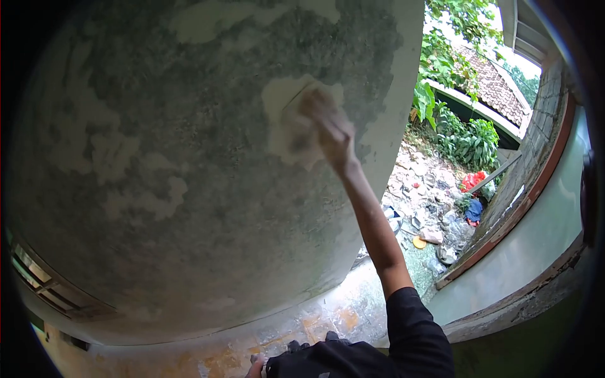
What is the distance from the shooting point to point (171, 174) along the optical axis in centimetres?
28.3

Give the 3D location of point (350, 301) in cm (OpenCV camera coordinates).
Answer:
(40.1, 82.9, 135.9)

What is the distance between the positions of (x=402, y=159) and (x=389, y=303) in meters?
2.913

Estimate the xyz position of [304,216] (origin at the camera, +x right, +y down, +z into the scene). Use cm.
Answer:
(1.1, 5.1, 55.3)

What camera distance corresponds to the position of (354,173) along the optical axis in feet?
1.205

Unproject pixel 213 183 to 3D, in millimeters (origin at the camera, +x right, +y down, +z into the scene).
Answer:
(-167, -28, 342)

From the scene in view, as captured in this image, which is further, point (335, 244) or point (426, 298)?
point (426, 298)

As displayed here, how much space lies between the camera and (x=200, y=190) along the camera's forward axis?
0.336 metres

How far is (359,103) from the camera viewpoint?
0.359 metres

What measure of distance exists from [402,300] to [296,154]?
34.2cm

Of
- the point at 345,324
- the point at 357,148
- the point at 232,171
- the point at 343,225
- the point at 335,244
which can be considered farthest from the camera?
the point at 345,324

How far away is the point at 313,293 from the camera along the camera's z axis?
4.196 ft

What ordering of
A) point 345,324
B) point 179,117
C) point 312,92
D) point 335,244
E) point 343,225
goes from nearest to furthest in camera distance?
point 179,117, point 312,92, point 343,225, point 335,244, point 345,324

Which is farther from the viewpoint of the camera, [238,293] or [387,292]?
[238,293]

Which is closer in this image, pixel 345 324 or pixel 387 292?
pixel 387 292

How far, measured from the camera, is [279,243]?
59.4 centimetres

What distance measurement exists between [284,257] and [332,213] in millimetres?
236

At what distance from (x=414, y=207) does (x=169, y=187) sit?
2363mm

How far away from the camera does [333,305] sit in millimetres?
1346

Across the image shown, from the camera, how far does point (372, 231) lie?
0.368m

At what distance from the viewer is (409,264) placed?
1.557 m

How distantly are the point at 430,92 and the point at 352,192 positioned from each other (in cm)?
406.3

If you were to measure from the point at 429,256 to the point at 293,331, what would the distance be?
1452mm
